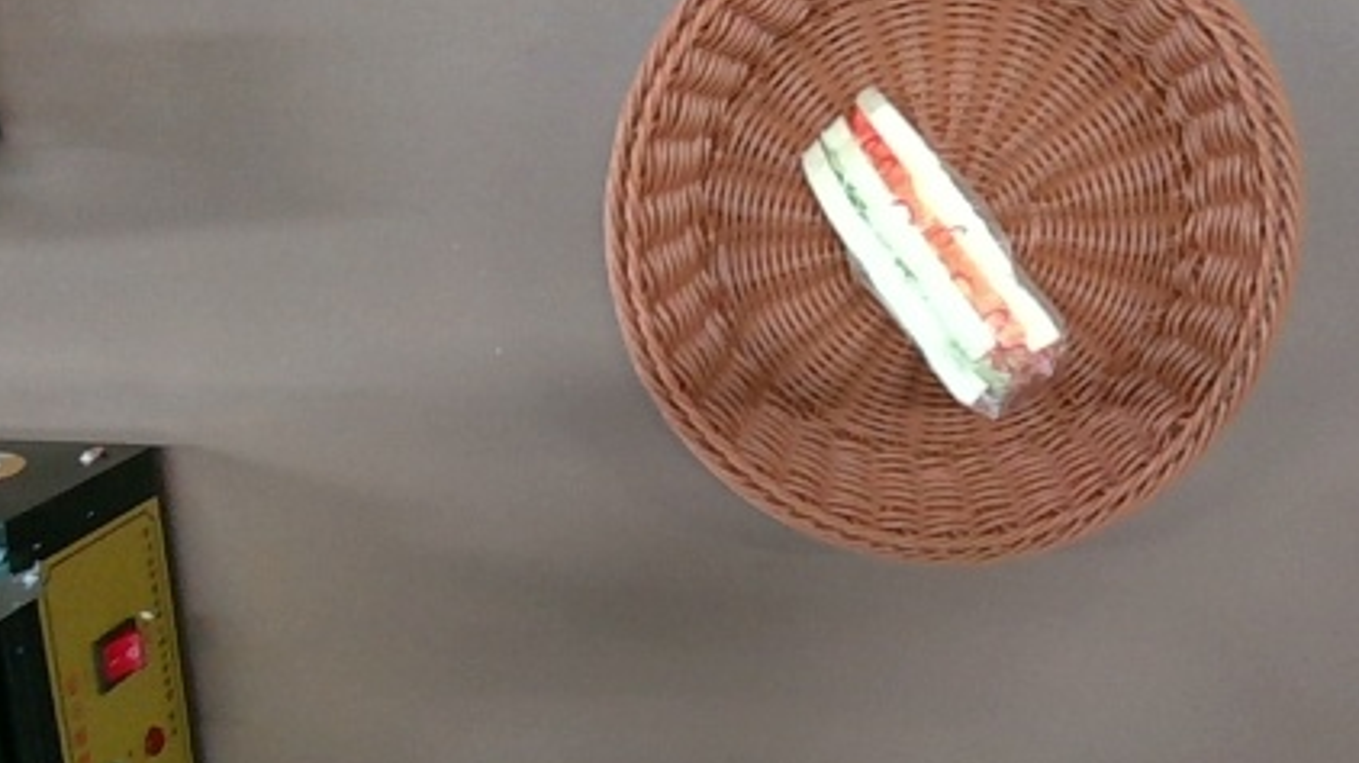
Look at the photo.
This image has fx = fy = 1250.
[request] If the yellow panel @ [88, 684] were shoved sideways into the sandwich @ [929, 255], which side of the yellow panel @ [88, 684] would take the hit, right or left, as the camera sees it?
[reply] Right
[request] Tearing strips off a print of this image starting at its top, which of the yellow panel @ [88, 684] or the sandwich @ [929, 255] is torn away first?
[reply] The sandwich
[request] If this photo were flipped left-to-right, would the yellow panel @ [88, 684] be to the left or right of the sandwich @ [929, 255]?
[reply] Right
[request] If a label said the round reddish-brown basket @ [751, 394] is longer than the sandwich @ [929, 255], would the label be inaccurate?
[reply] No
